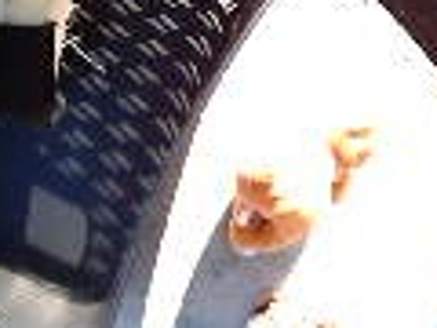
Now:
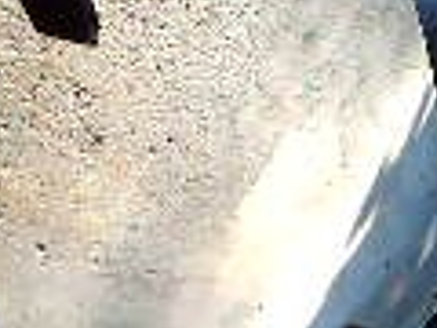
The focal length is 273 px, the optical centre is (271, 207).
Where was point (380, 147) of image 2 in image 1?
out of view
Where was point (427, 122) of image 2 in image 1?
out of view
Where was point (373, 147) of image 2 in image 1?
out of view
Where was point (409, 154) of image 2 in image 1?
out of view
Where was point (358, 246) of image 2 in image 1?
out of view
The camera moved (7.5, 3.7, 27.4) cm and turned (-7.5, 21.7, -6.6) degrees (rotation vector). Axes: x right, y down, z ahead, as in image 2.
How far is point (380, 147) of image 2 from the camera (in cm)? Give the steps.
Same point in image 1: out of view, so can't triangulate
Depth by eye: about 23.9 cm
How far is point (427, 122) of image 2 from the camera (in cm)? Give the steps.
Same point in image 1: out of view, so can't triangulate
Depth by eye: about 27.5 cm
